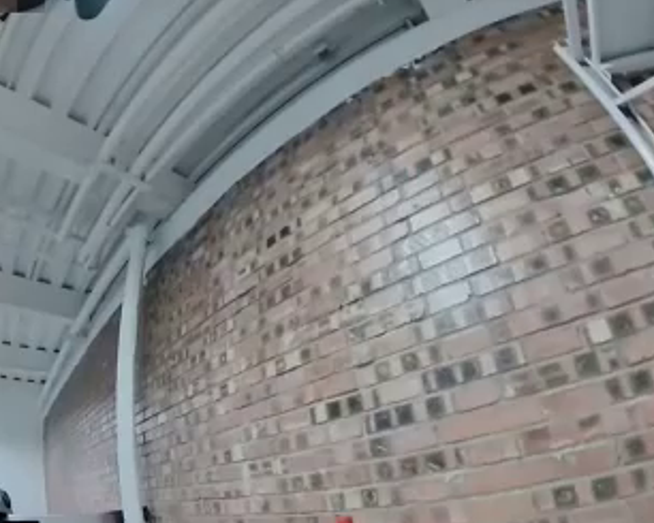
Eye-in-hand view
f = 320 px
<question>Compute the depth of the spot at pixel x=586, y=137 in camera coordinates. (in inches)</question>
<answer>25.7 inches</answer>
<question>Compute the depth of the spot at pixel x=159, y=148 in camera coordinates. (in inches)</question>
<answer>65.7 inches</answer>
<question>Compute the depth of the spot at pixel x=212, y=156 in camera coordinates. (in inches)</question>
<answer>88.5 inches</answer>
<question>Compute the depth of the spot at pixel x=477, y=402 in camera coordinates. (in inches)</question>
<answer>22.5 inches</answer>
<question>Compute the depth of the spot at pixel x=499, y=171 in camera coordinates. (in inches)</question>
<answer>30.3 inches</answer>
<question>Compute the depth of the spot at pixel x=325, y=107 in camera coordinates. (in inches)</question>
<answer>55.2 inches</answer>
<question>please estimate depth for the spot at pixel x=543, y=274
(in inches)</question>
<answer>23.4 inches</answer>
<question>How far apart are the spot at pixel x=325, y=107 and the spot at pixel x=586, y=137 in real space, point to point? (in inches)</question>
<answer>40.1 inches</answer>
